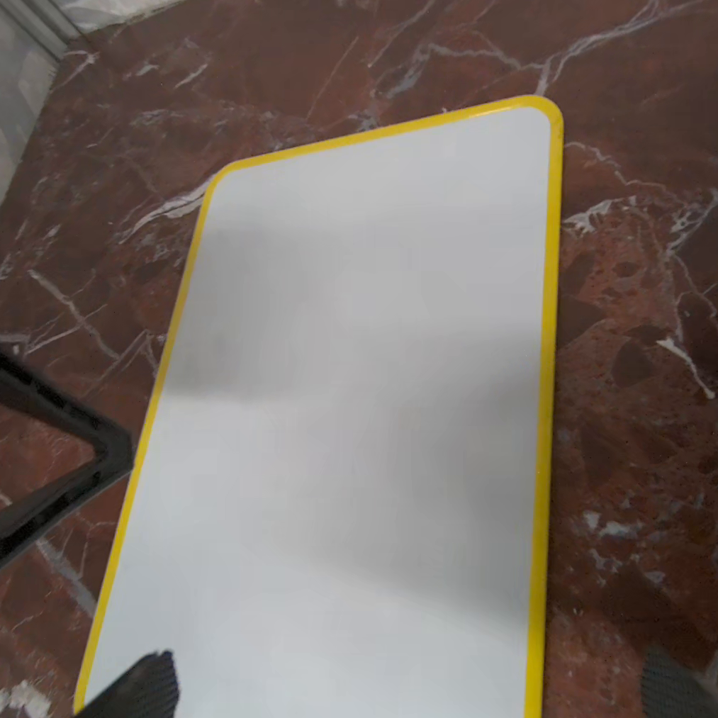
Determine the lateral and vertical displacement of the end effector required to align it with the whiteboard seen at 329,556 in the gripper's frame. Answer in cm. left by 3.4 cm and down by 5.7 cm
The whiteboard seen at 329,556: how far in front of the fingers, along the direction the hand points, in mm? 93 mm
